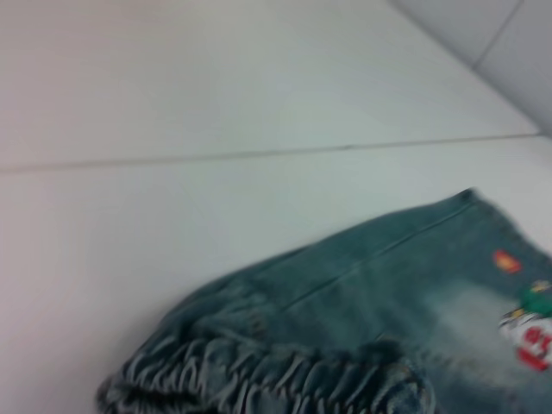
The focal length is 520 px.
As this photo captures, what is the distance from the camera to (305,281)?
0.379 m

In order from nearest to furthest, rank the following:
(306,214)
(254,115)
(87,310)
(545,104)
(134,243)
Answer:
(87,310), (134,243), (306,214), (254,115), (545,104)

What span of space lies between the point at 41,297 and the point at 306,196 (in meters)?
0.241

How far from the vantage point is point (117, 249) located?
0.340m

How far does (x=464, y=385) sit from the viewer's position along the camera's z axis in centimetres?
36.7

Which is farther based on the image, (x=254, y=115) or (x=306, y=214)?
(x=254, y=115)

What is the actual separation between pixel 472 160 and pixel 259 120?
11.65 inches

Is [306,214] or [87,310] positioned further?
[306,214]

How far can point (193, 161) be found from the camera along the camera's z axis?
0.438 metres

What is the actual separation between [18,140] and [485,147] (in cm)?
57.6

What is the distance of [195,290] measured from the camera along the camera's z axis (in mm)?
335

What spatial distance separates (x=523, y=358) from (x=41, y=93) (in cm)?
43.3

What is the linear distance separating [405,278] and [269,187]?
136mm

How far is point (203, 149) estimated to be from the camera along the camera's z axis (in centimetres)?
45.6

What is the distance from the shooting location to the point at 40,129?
0.393 m

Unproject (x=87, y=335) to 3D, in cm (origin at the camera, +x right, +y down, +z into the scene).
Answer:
(-10.0, 6.9, 29.0)

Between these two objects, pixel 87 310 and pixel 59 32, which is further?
pixel 59 32

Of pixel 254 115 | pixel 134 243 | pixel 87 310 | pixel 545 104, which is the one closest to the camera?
pixel 87 310

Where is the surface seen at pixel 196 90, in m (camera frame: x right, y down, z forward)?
(-0.074, -0.119, 0.524)

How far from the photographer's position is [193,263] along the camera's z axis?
1.170 ft

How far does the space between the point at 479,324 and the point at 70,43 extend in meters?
0.437

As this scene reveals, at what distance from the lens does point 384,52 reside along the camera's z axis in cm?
83.7

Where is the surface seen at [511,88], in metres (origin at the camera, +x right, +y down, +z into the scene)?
(0.415, -0.210, 0.916)
